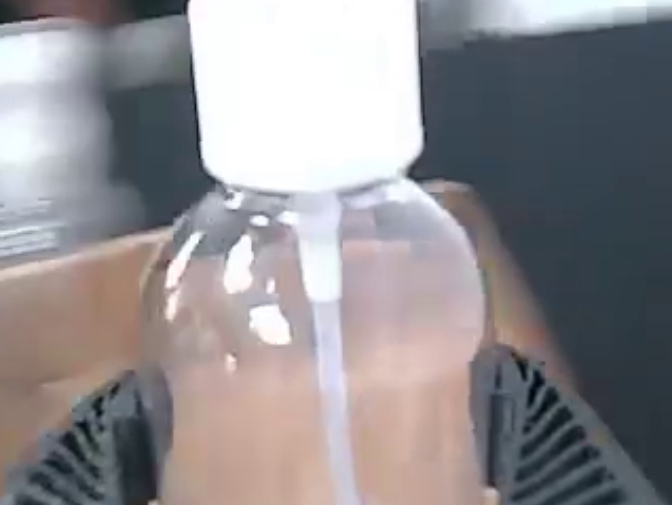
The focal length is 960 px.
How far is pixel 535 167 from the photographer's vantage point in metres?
0.387

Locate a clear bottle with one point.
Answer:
(315, 332)

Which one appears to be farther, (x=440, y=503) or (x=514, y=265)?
(x=514, y=265)

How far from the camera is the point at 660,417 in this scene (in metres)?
0.303

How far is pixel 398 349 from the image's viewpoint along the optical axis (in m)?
0.109

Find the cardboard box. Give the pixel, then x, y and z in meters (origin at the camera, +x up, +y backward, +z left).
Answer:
(20,356), at (-0.033, -0.315, 0.102)

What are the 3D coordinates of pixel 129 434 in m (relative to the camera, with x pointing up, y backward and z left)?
(-0.022, -0.116, 0.024)

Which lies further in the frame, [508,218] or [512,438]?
[508,218]

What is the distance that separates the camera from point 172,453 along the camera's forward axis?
0.116 m

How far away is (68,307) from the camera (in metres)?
0.313

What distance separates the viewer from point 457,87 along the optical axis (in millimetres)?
424

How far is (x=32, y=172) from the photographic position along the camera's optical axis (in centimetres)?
38.7

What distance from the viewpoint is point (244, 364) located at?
0.359ft

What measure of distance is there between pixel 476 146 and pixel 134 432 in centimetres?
29.9

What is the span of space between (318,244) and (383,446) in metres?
0.025

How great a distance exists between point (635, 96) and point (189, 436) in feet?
1.141

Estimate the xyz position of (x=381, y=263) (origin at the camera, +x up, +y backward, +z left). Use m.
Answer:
(-0.001, -0.108, -0.005)

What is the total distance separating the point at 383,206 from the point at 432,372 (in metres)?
0.020
